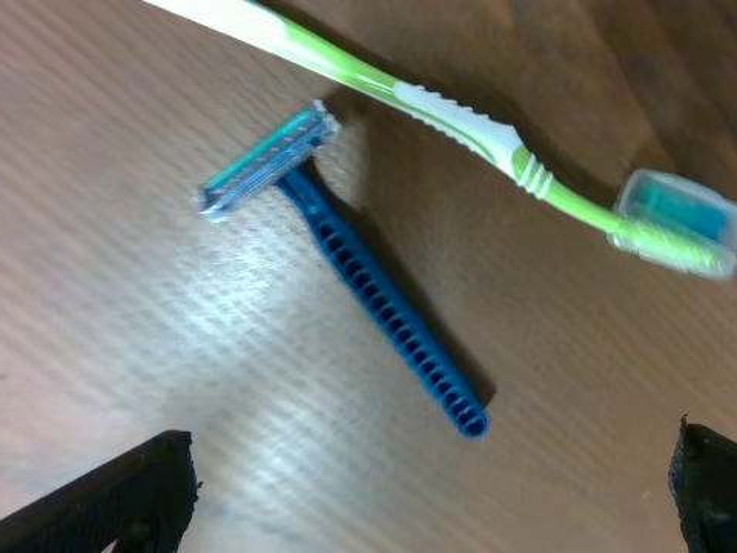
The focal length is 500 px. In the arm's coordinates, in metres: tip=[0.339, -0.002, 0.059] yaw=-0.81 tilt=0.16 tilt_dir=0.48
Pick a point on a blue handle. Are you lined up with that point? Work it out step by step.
Blue handle: pixel (393, 314)
Going straight down, the gripper lands at: (410, 324)
Offset right in the image ~ -0.005 m
Offset up in the image ~ 0.003 m
Image right, in the arm's axes = (cos(yaw), sin(yaw)) = (cos(-0.81), sin(-0.81)) = (0.689, -0.724)
Image up, in the arm's axes = (-sin(yaw), cos(yaw)) = (0.724, 0.689)
Move = offset right * image right + offset up * image up = -0.005 * (0.689, -0.724) + 0.003 * (0.724, 0.689) = (-0.001, 0.006) m
New position = tip + move = (0.339, -0.002) + (-0.001, 0.006) = (0.338, 0.004) m
Length of the move = sqrt((-0.001)**2 + 0.006**2) = 0.006 m
Lined up (within 0.02 m)? 0.006 < 0.02, so yes
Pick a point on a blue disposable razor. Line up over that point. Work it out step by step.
Blue disposable razor: pixel (267, 168)
Going straight down, the gripper lands at: (410, 324)
Offset right in the image ~ -0.039 m
Offset up in the image ~ 0.049 m
Image right, in the arm's axes = (cos(yaw), sin(yaw)) = (cos(-0.81), sin(-0.81)) = (0.689, -0.724)
Image up, in the arm's axes = (-sin(yaw), cos(yaw)) = (0.724, 0.689)
Move = offset right * image right + offset up * image up = -0.039 * (0.689, -0.724) + 0.049 * (0.724, 0.689) = (0.009, 0.062) m
New position = tip + move = (0.339, -0.002) + (0.009, 0.062) = (0.348, 0.060) m
Length of the move = sqrt(0.009**2 + 0.062**2) = 0.063 m
Lined up before moving (within 0.02 m)? 0.063 >= 0.02, so no
